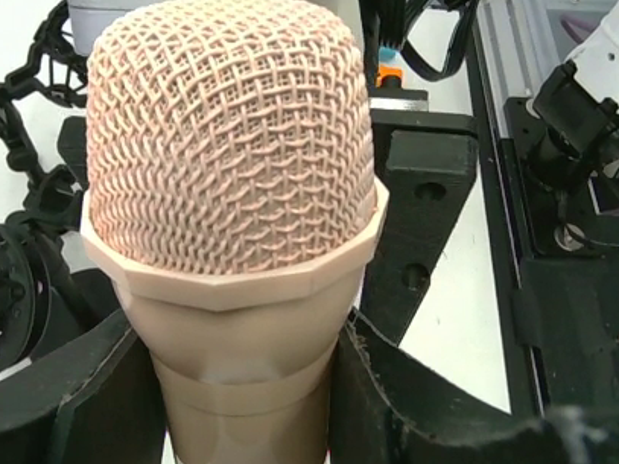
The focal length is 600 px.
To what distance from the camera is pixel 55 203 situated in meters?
0.371

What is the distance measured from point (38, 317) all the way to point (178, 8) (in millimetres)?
275

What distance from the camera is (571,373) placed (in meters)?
0.544

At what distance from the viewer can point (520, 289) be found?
582 millimetres

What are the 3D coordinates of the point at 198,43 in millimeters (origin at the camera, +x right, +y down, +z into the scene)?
(-15, -25, 77)

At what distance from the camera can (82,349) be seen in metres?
0.098

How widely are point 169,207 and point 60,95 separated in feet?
1.126

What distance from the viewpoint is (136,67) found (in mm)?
77

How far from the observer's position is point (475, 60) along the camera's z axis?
730mm

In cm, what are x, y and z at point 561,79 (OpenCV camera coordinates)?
(21.7, -13.1, 53.0)

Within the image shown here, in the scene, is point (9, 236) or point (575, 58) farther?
point (575, 58)

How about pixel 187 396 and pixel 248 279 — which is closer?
pixel 248 279

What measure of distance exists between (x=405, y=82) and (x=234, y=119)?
65.8 centimetres

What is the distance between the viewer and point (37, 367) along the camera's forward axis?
0.294ft

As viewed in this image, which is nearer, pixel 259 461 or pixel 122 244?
pixel 122 244

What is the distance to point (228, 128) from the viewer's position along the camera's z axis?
7.8 centimetres

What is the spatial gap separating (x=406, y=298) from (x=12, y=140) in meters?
0.352

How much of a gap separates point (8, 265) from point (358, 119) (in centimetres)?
27.2

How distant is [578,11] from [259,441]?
0.827m

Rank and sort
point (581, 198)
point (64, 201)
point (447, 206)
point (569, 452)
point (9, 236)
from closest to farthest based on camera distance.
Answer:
point (569, 452) < point (447, 206) < point (9, 236) < point (64, 201) < point (581, 198)

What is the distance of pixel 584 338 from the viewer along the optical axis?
0.560 metres

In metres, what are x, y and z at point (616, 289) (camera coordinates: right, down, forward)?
(0.291, 0.055, 0.587)

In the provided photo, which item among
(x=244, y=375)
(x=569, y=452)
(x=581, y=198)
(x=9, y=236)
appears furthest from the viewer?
(x=581, y=198)
